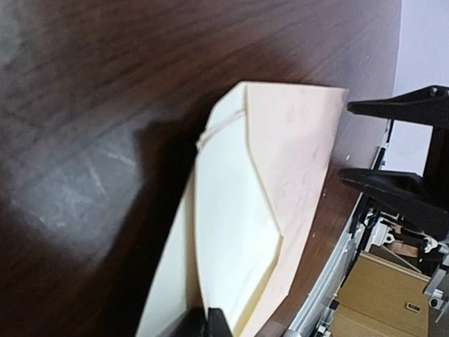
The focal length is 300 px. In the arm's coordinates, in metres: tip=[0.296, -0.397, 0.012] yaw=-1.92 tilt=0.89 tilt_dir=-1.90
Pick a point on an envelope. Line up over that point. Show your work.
Envelope: pixel (238, 235)
Where the gripper would land: (191, 310)
Offset right in the image ≈ 0.024 m
Offset up in the image ≈ 0.021 m
Image right, in the arm's axes = (cos(yaw), sin(yaw)) = (cos(-1.92), sin(-1.92)) = (-0.342, -0.940)
Image up, in the arm's axes = (-sin(yaw), cos(yaw)) = (0.940, -0.342)
Move = offset right * image right + offset up * image up = 0.024 * (-0.342, -0.940) + 0.021 * (0.940, -0.342) = (0.012, -0.030) m
New position = tip + move = (0.296, -0.397) + (0.012, -0.030) = (0.308, -0.427) m
Distance to move = sqrt(0.012^2 + (-0.030)^2) = 0.032 m
Lined up before the move (within 0.02 m)? 0.032 >= 0.02, so no
